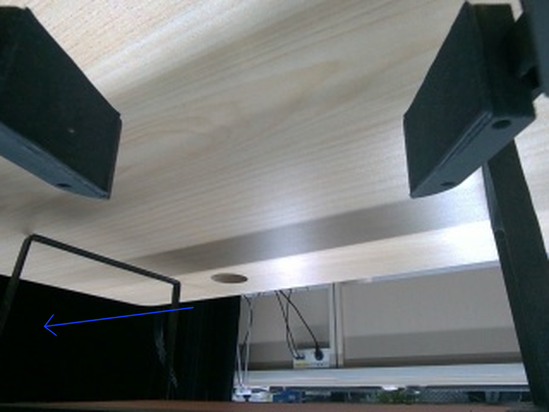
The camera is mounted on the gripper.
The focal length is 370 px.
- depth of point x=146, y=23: 7 inches
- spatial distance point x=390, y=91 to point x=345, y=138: 2 inches
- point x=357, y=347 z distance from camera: 54 inches
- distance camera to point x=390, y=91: 8 inches
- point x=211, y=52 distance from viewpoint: 7 inches
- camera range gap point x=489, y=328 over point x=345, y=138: 38 inches
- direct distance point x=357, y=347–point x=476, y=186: 48 inches
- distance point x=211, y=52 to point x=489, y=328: 53 inches
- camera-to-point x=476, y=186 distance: 11 inches
